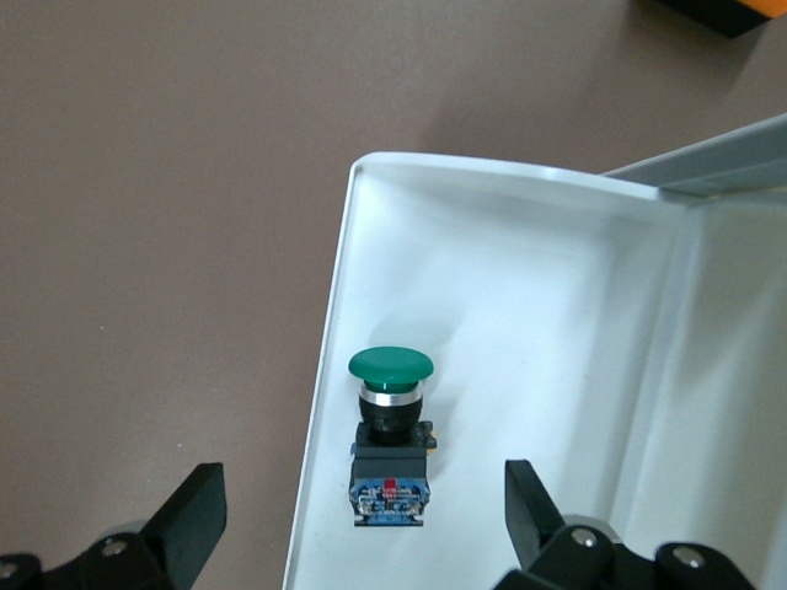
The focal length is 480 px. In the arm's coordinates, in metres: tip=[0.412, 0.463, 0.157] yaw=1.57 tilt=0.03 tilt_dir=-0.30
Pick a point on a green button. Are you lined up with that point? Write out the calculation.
Green button: at (391, 369)
Where the gripper would land: (372, 410)
Error right in the picture ~ 0.009 m
Error up in the picture ~ 0.020 m
Picture right, in the arm's axes = (cos(yaw), sin(yaw)) = (cos(1.57), sin(1.57)) = (0.001, 1.000)
Picture up, in the arm's axes = (-sin(yaw), cos(yaw)) = (-1.000, 0.001)
Move = error right * picture right + error up * picture up = 0.009 * (0.001, 1.000) + 0.020 * (-1.000, 0.001) = (-0.020, 0.009) m
Target = tip + move = (0.412, 0.463) + (-0.020, 0.009) = (0.392, 0.472) m
Distance to move = sqrt((-0.020)**2 + 0.009**2) = 0.022 m
Lined up (within 0.02 m)? 0.022 >= 0.02, so no
